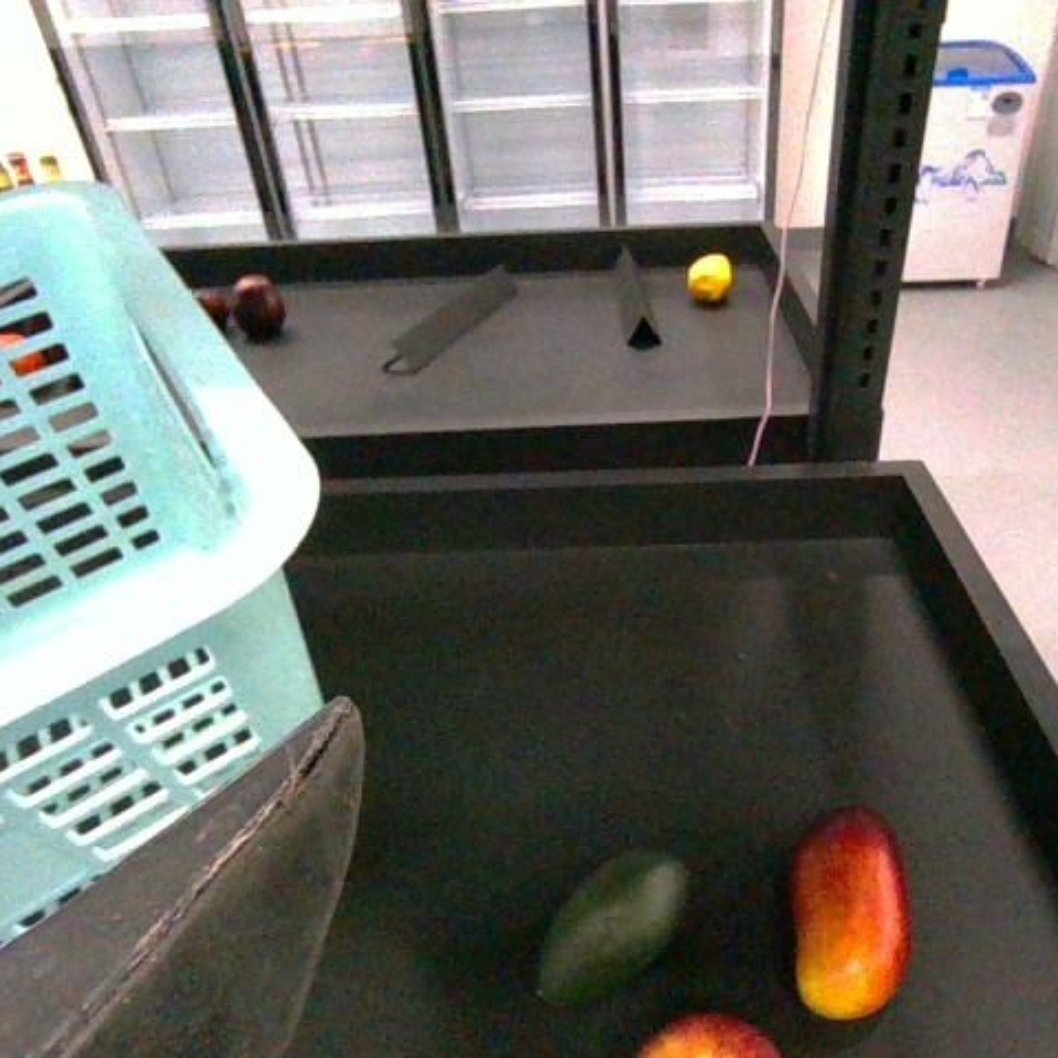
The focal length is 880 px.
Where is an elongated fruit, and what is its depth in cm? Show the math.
Location: (849, 909)
Endpoints: (793, 916), (910, 910)
Span in the image = sqrt((910 - 793)^2 + (916 - 910)^2) = 117 px
Actual span ≈ 6.3 cm
Depth = focal length * actual span / span in the image = 880 * 6.3 / 117 = 47.4 cm
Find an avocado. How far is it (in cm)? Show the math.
Location: (611, 929)
Endpoints: (546, 999), (676, 858)
Span in the image = sqrt((676 - 546)^2 + (999 - 858)^2) = 192 px
Actual span ≈ 9.9 cm
Depth = focal length * actual span / span in the image = 880 * 9.9 / 192 = 45.4 cm
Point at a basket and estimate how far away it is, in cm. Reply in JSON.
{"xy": [78, 441], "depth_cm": 43.2}
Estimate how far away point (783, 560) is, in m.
0.817
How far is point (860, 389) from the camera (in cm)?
80.1
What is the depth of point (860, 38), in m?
0.640
